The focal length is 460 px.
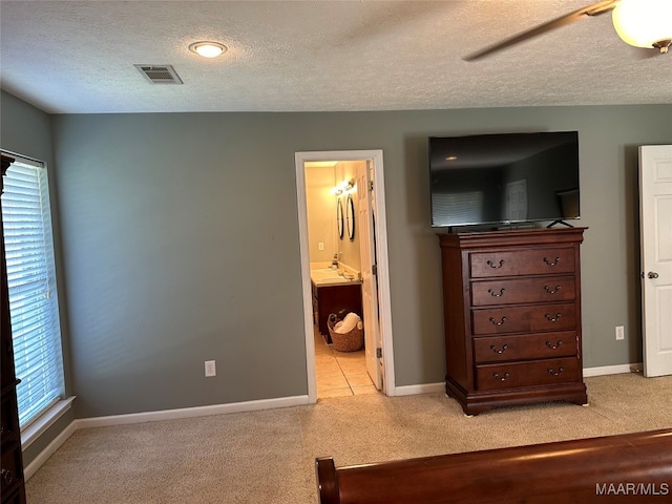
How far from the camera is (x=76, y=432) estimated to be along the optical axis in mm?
3367

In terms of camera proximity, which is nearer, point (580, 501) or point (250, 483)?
point (580, 501)

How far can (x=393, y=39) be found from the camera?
224 cm

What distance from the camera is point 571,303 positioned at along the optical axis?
11.2 ft

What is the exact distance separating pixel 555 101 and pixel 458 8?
2.15 m

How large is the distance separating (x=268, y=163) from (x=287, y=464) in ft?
7.04

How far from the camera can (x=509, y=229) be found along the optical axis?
145 inches

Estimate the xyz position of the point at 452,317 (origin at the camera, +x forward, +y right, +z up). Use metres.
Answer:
(3.58, 0.91, -0.51)

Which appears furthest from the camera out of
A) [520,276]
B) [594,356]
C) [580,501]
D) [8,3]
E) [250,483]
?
[594,356]

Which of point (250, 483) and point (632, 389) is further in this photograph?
point (632, 389)

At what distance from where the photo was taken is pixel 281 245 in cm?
362

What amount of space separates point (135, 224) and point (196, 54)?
1.61 meters

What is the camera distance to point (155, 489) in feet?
8.39

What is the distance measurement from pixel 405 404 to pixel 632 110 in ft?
10.4

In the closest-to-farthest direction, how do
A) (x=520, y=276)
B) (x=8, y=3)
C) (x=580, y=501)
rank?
(x=580, y=501), (x=8, y=3), (x=520, y=276)

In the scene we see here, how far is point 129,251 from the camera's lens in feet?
11.3

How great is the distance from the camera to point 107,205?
3410mm

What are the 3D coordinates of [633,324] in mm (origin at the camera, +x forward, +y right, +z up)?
(4031, 2623, -643)

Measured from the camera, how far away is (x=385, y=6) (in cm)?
189

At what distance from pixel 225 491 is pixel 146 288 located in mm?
1645

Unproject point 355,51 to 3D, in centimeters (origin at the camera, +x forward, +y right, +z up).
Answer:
(238, 10, 104)

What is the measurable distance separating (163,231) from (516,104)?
9.77ft

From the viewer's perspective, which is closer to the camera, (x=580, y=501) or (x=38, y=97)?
(x=580, y=501)
